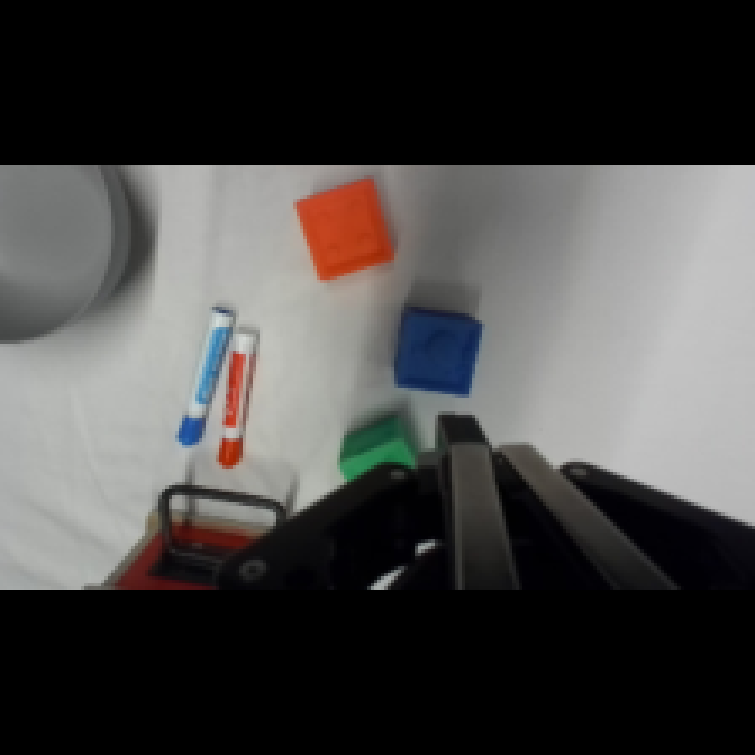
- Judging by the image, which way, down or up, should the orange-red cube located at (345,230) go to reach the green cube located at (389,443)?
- Down
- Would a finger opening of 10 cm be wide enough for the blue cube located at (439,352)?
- Yes
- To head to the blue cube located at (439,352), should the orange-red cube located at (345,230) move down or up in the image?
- Down
